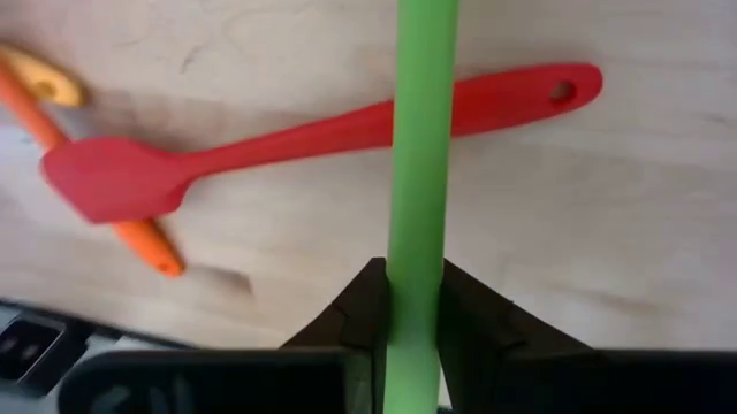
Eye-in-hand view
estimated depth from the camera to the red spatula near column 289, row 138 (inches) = 5.0
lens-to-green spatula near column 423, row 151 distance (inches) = 3.2
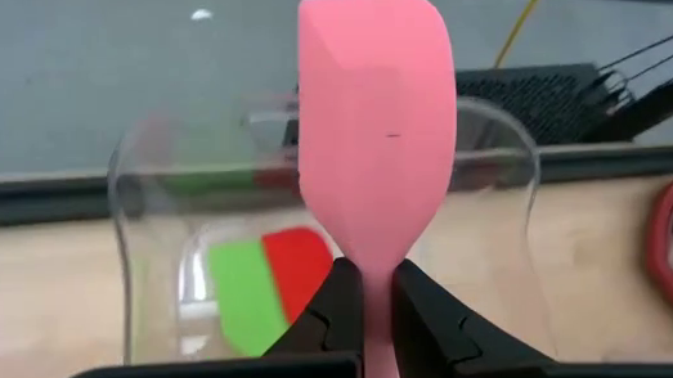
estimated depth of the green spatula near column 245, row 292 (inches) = 8.2
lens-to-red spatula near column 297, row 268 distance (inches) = 8.5
